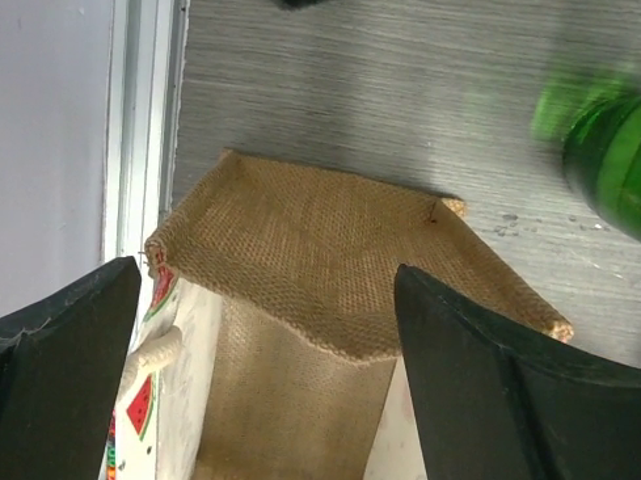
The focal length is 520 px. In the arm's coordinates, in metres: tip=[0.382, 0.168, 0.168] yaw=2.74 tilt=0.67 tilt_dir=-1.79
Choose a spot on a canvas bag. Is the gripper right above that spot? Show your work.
Canvas bag: pixel (277, 259)
Spot straight below the gripper: (302, 191)
Error right in the image ≈ -0.001 m
Error up in the image ≈ -0.009 m
Image right, in the arm's axes = (cos(yaw), sin(yaw)) = (cos(2.74), sin(2.74)) = (-0.920, 0.391)
Image up, in the arm's axes = (-sin(yaw), cos(yaw)) = (-0.391, -0.920)
Move = error right × image right + error up × image up = -0.001 × (-0.920, 0.391) + (-0.009) × (-0.391, -0.920) = (0.004, 0.008) m
Goal = tip + move = (0.382, 0.168) + (0.004, 0.008) = (0.386, 0.176) m
Distance to move = √(0.004² + 0.008²) = 0.009 m
Lined up (within 0.02 m)? 0.009 < 0.02, so yes
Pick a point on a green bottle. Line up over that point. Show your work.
Green bottle: pixel (627, 137)
Spot straight below the gripper: (302, 191)
Error right in the image ≈ 0.144 m
Error up in the image ≈ 0.034 m
Image right, in the arm's axes = (cos(yaw), sin(yaw)) = (cos(2.74), sin(2.74)) = (-0.920, 0.391)
Image up, in the arm's axes = (-sin(yaw), cos(yaw)) = (-0.391, -0.920)
Move = error right × image right + error up × image up = 0.144 × (-0.920, 0.391) + 0.034 × (-0.391, -0.920) = (-0.146, 0.025) m
Goal = tip + move = (0.382, 0.168) + (-0.146, 0.025) = (0.236, 0.193) m
Distance to move = √((-0.146)² + 0.025²) = 0.148 m
Already lined up (within 0.02 m)? 0.148 ≥ 0.02, so no
